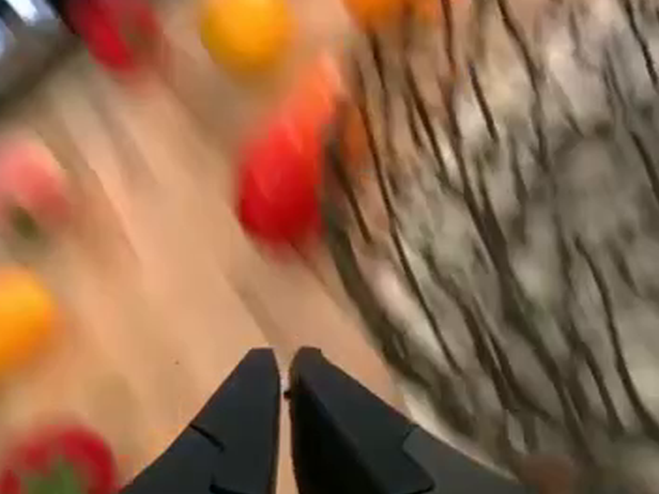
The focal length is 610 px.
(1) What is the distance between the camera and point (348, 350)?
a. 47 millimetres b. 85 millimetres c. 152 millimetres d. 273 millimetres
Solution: d.
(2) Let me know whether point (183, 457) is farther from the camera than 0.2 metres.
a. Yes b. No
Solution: b.
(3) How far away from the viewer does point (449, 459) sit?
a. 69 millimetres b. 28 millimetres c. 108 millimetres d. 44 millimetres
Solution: a.
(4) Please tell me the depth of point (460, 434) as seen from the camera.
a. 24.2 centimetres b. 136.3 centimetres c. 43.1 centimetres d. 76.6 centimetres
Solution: a.
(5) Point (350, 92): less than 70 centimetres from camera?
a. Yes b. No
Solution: a.
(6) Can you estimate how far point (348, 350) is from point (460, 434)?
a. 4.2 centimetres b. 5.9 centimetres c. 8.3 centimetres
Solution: b.
